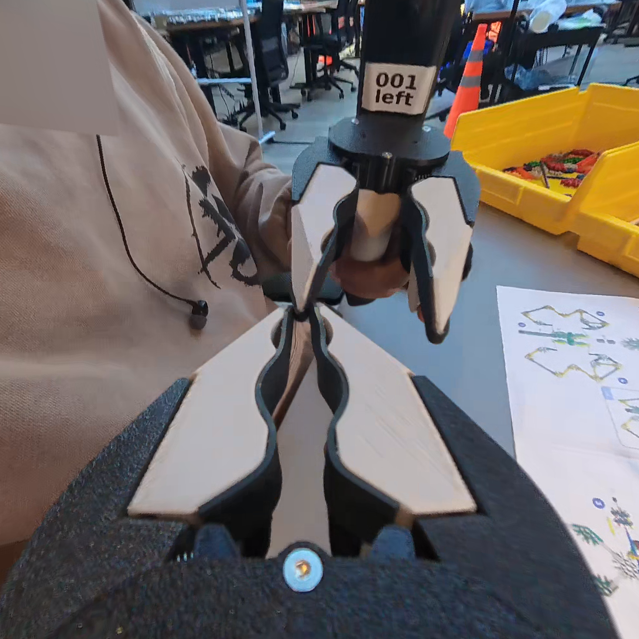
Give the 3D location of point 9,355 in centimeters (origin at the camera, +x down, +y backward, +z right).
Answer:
(1.8, -16.4, -15.1)

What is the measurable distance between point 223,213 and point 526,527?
329mm

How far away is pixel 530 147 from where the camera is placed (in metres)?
0.623

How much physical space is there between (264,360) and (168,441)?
0.114ft

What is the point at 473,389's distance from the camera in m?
0.293

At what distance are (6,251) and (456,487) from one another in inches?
8.57

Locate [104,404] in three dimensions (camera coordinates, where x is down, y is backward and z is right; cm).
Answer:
(4.8, -18.7, -12.0)

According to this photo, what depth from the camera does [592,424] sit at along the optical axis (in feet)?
0.867

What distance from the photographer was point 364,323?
0.362 meters

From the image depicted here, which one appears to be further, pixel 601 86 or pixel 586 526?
pixel 601 86

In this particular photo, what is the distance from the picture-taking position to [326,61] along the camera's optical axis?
4343mm

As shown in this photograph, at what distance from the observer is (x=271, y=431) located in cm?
7.7

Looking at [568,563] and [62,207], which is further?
[62,207]

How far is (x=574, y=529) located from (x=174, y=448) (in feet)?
0.831

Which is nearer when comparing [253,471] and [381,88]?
[253,471]

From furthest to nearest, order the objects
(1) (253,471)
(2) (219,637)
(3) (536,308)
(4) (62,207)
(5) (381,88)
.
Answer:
(3) (536,308) → (5) (381,88) → (4) (62,207) → (1) (253,471) → (2) (219,637)

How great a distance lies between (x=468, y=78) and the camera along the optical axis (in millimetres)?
2259

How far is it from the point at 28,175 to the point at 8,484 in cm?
15.1

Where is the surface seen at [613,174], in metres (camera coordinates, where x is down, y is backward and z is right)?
(-0.151, -0.401, 0.312)

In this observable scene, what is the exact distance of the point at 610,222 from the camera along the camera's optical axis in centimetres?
38.6

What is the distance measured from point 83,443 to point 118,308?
0.281 feet

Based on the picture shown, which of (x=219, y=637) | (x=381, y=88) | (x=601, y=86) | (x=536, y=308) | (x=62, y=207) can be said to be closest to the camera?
(x=219, y=637)

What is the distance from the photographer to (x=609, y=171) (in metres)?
0.395
